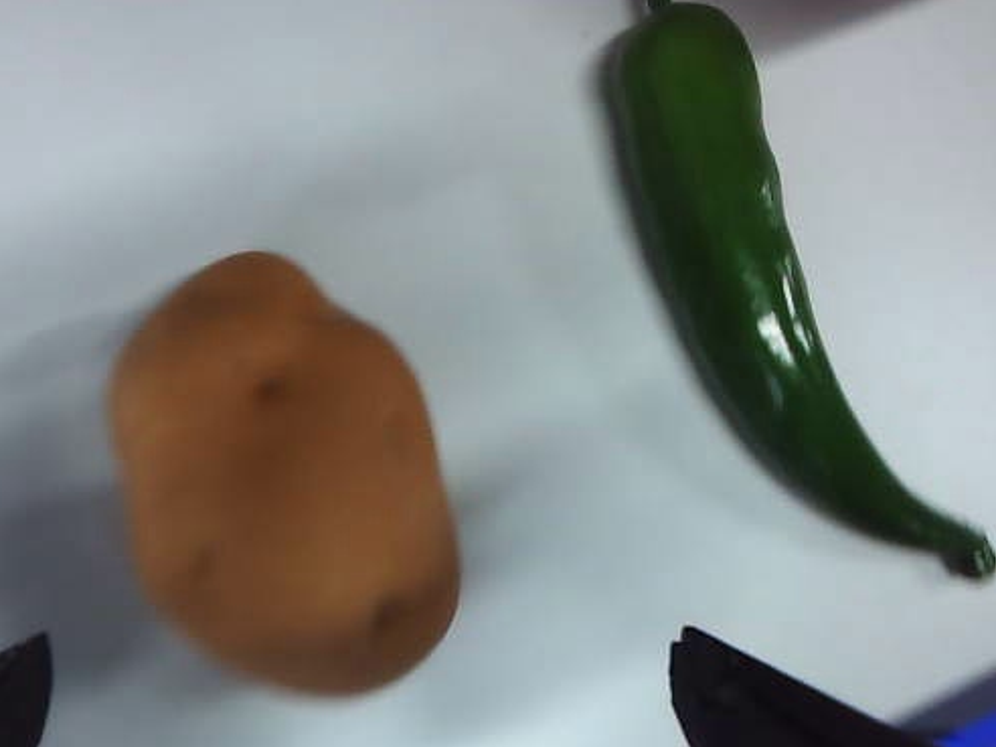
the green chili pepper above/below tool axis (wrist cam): 3.2 inches up.
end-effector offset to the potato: 0.5 inches left / 0.1 inches up / 1.8 inches forward.
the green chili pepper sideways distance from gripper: 3.0 inches right.
